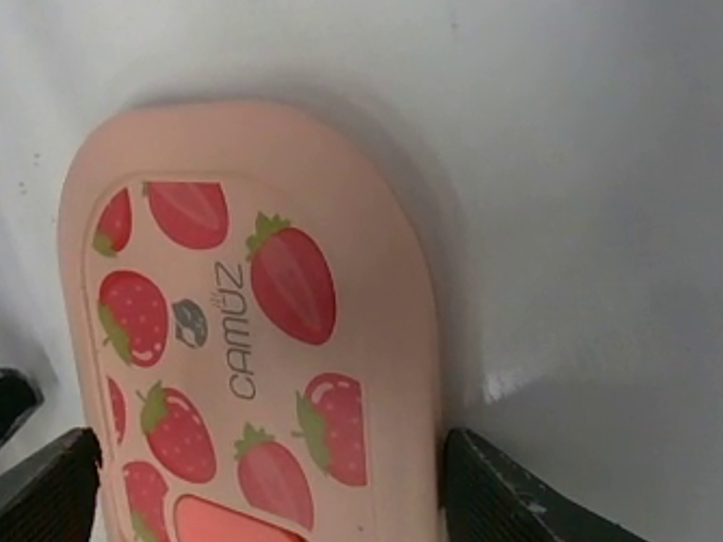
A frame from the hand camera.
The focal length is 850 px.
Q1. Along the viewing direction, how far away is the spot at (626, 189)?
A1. ~12.1 centimetres

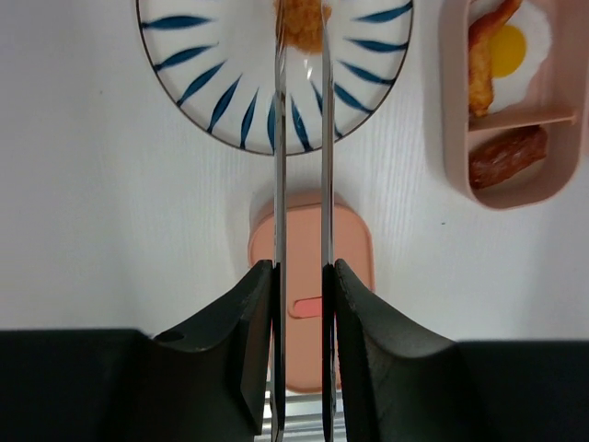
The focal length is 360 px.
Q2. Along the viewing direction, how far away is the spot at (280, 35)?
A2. ~27.3 centimetres

